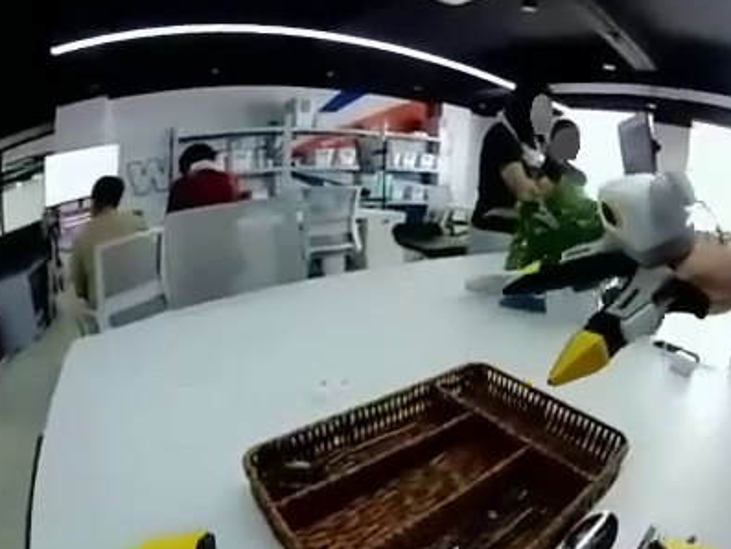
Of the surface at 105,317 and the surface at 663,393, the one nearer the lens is the surface at 663,393.
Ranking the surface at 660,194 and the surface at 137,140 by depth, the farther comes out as the surface at 137,140.
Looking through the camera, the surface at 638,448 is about 37 centimeters away.
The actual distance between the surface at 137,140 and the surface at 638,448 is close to 499 centimeters.
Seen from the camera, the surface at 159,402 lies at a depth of 52 centimeters.
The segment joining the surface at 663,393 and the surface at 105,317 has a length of 204 centimeters.
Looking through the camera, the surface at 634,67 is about 313 centimeters away.
